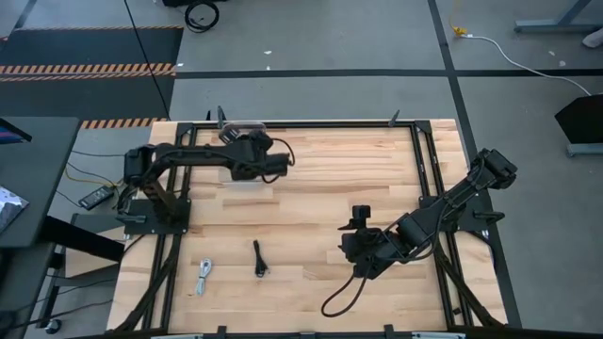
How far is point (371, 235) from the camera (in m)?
0.721
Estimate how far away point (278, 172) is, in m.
0.809
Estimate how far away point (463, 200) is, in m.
0.625
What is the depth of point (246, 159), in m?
0.720
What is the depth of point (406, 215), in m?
0.653
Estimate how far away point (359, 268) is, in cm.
74.8
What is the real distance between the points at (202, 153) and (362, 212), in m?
0.418
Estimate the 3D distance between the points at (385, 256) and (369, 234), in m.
0.106
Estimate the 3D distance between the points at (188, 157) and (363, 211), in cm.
44.2
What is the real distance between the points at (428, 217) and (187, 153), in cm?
54.5
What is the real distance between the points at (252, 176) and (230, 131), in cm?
15.0
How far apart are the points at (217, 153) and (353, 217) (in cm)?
37.3
